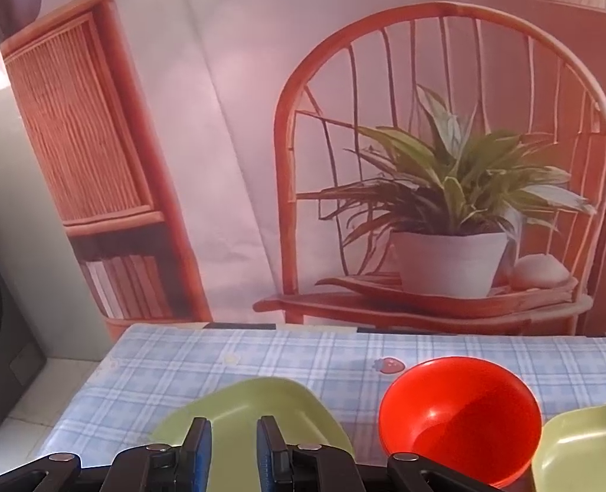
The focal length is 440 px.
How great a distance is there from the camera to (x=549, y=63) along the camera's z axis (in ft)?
1.27

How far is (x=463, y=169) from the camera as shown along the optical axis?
0.47 m

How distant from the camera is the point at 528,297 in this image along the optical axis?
1.722 feet

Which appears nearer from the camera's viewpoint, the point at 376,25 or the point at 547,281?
the point at 376,25

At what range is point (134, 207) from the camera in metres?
0.55

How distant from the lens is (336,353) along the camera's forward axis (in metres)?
0.44

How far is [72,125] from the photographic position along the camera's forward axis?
1.646 feet

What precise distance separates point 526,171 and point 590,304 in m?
0.23

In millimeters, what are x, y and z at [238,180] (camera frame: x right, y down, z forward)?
(-75, -79, 519)

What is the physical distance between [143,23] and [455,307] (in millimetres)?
503

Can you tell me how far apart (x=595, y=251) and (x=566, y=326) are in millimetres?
118

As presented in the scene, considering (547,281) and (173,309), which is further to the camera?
(173,309)

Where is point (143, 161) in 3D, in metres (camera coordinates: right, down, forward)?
(-0.194, -0.109, 0.519)

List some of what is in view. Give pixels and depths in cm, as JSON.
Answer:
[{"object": "red bowls", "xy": [459, 419], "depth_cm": 32.5}]

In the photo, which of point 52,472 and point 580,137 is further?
point 580,137

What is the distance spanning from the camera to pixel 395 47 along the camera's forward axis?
0.41 metres

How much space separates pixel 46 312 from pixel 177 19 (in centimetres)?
115.6

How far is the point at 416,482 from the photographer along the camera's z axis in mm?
74
